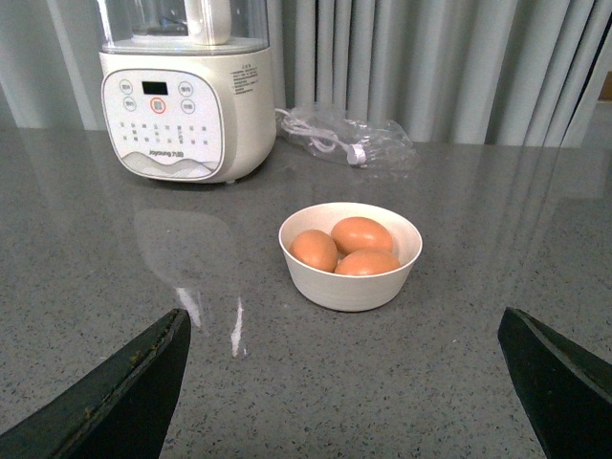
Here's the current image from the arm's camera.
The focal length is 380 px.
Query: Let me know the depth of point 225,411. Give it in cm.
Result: 22.9 centimeters
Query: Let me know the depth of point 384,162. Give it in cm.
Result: 58.3 centimeters
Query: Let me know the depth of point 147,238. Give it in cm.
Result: 40.3 centimeters
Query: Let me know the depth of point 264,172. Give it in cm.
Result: 56.3 centimeters
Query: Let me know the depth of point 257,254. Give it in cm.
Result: 37.6 centimeters
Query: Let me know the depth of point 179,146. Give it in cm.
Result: 45.8 centimeters
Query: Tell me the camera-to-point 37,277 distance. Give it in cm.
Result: 34.3 centimeters
